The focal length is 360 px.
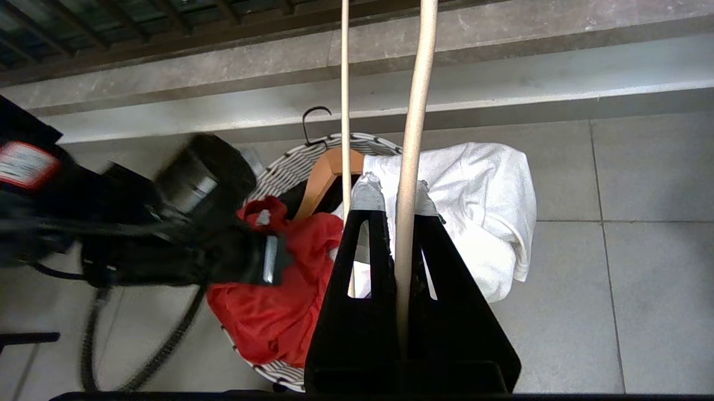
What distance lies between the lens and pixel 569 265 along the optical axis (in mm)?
715

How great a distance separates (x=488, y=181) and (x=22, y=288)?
1.551 meters

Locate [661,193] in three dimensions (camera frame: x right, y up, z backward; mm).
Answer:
(589, 14, -702)

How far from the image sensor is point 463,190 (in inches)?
13.89

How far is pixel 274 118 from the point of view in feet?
3.293

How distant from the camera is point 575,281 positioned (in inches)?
27.63

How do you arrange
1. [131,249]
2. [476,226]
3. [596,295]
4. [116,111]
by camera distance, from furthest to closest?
[116,111] → [596,295] → [476,226] → [131,249]

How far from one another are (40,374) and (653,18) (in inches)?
64.70

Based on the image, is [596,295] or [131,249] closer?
[131,249]

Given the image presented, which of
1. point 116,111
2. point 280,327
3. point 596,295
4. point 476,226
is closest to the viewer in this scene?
point 476,226

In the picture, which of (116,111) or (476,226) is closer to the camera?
(476,226)

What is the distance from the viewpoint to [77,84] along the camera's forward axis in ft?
3.217

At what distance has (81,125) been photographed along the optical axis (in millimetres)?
1220

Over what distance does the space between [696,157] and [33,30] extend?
4.800ft

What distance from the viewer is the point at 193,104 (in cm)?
101.1

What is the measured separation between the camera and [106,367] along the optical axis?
39.27 inches

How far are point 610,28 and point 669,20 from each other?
0.241 ft

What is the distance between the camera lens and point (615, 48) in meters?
0.653

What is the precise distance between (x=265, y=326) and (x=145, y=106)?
0.932 meters

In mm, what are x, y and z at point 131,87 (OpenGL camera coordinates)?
(-573, 284, -902)

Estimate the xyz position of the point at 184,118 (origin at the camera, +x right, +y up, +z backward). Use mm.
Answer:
(-527, 246, -1083)

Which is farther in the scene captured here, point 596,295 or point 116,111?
point 116,111

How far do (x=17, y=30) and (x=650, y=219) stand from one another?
1.487 m
